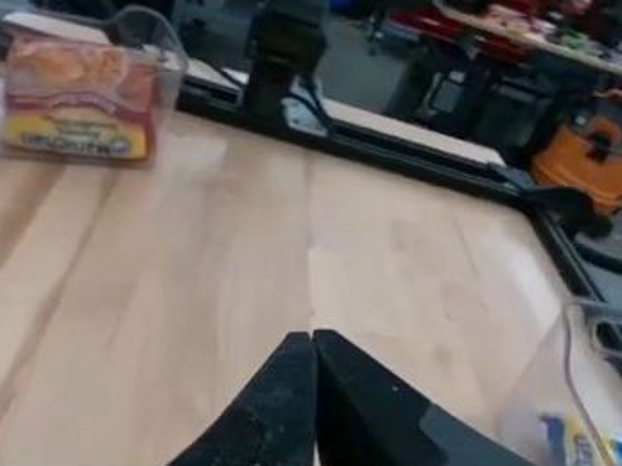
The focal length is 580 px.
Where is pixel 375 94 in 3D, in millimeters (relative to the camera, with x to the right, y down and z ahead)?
(340, -756, 3246)

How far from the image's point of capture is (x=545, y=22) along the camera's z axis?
3.14 m

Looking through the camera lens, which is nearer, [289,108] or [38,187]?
[38,187]

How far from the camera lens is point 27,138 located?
485mm

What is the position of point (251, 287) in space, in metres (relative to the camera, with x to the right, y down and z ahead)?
(-0.049, 0.044, 0.464)

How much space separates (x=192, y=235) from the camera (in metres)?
0.49

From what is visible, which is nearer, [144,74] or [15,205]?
[15,205]

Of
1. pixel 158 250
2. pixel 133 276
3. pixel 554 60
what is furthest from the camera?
pixel 554 60

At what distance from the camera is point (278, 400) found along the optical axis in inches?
2.91

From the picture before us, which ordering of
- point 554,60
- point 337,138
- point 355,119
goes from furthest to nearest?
point 554,60 → point 355,119 → point 337,138

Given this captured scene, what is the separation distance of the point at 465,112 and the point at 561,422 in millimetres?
2610

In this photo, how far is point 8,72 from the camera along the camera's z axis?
44.8 cm

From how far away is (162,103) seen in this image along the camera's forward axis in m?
0.51

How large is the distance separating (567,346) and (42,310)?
344 millimetres

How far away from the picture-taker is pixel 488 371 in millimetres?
484

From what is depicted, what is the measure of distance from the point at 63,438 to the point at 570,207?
667mm

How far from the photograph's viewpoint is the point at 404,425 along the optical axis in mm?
69

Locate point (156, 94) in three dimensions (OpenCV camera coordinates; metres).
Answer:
(-0.136, -0.122, 0.502)

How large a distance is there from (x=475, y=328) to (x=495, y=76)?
2574 mm

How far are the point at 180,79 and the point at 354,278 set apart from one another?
9.21 inches

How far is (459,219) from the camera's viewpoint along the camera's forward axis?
693 mm

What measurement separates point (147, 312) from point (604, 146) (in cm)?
279.0

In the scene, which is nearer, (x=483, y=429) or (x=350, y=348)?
(x=350, y=348)
